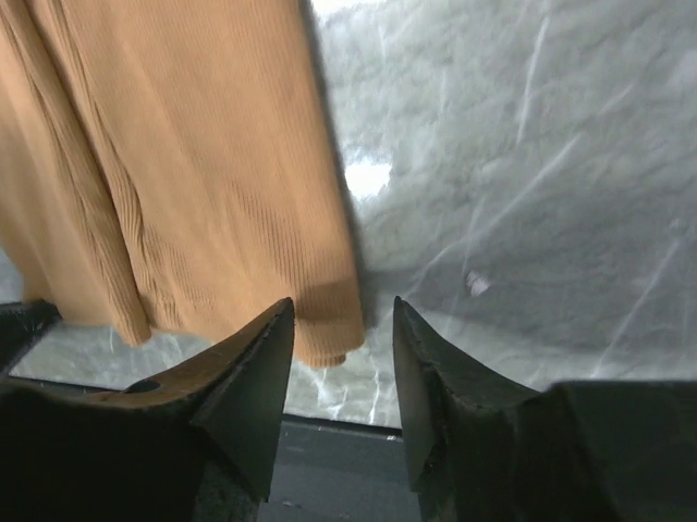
[request] How much distance lies between the point at (222, 162) and the point at (211, 194), point to point? In centimeters, please.
[reply] about 1.4cm
[request] How much distance lies between the point at (467, 370) and the point at (129, 145), point to point? In centimeters, please.
[reply] about 15.4cm
[request] How much distance lies between the point at (84, 295) and the point at (15, 377), point to point? In centimeters, please.
[reply] about 17.4cm
[request] please estimate depth for the point at (291, 487)
In centimeters, please.
[reply] about 24.1cm
[request] How far from the camera would you say the point at (222, 162) is? In centimeters, please.
[reply] about 15.5cm
[request] Can you see whether the point at (15, 377) or the point at (211, 194) is farther from the camera?
[reply] the point at (15, 377)
